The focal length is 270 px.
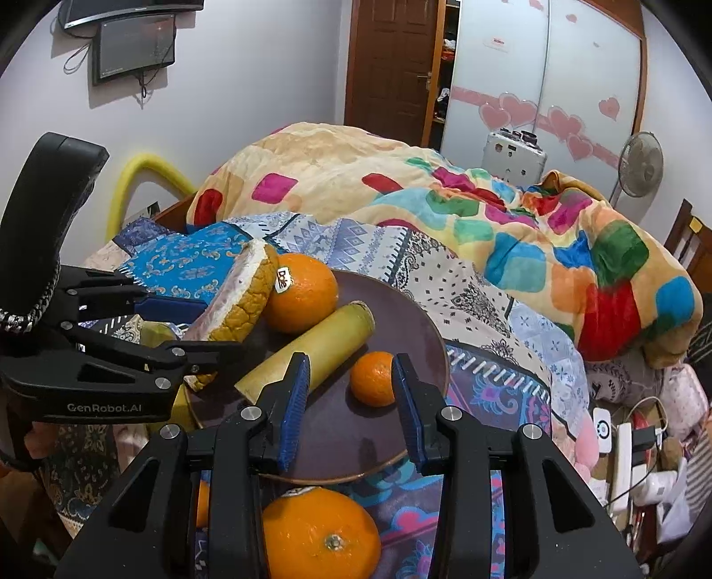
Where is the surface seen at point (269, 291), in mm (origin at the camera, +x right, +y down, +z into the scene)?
(-52, -2, 177)

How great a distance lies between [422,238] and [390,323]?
0.20 m

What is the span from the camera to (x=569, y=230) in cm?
52.3

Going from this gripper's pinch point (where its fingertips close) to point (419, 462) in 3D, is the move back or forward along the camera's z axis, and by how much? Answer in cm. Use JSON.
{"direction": "back", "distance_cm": 6.8}

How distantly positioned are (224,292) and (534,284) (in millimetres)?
456

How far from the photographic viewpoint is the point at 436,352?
20.1 cm

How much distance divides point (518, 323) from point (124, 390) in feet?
1.47

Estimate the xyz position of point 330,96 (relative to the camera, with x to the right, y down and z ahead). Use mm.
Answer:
(-170, -1907, 2137)

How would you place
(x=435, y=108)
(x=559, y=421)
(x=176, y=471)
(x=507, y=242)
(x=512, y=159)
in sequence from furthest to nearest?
(x=435, y=108), (x=512, y=159), (x=507, y=242), (x=559, y=421), (x=176, y=471)

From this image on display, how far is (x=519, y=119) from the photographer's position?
4.222ft

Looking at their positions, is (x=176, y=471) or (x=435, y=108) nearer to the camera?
(x=176, y=471)

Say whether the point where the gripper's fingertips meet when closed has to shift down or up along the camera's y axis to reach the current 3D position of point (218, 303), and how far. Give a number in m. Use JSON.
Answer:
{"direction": "up", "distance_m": 0.031}

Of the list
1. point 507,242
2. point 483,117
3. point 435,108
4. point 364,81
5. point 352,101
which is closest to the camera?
point 507,242

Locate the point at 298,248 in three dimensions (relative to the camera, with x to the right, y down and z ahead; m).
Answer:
(-0.084, -0.079, 0.455)

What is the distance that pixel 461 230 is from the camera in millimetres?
470

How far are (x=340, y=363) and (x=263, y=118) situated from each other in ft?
6.32

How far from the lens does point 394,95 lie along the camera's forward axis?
2.01 m

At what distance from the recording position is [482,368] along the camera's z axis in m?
0.20

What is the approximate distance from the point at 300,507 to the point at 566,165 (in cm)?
215.2

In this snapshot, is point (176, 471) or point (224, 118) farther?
point (224, 118)

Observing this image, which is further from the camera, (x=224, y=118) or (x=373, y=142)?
(x=224, y=118)

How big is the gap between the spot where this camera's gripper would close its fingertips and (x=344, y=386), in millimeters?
66

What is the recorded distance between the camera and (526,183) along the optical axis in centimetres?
122.6

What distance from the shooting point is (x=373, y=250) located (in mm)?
397

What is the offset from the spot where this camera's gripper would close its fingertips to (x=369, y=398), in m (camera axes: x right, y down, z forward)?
(0.012, 0.028, 0.036)

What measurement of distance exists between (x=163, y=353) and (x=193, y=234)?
39.1cm

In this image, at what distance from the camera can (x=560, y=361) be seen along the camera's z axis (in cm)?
34.0
